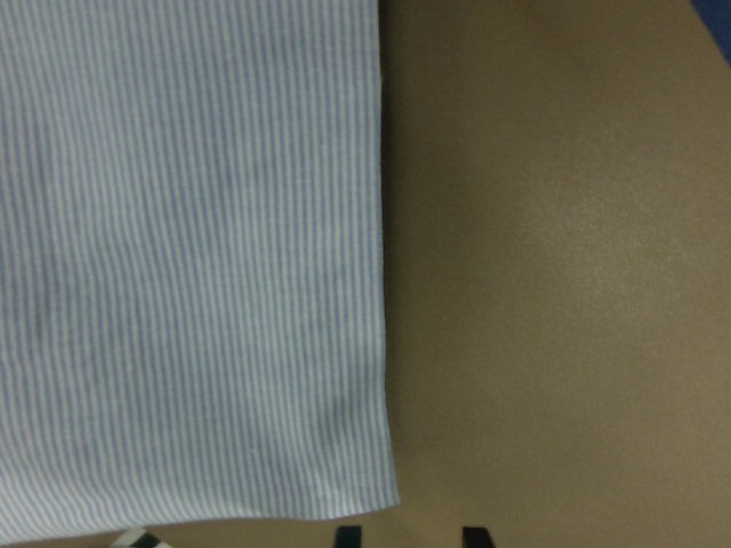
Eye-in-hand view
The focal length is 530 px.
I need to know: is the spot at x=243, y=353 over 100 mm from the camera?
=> Yep.
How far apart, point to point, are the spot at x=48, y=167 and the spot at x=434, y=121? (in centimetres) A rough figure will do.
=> 12 cm.
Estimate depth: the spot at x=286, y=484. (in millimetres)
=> 191 mm.
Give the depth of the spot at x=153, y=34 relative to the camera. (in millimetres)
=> 150 mm.
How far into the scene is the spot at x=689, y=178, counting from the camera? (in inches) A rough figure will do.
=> 7 in.
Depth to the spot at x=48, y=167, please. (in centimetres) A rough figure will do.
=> 16 cm.
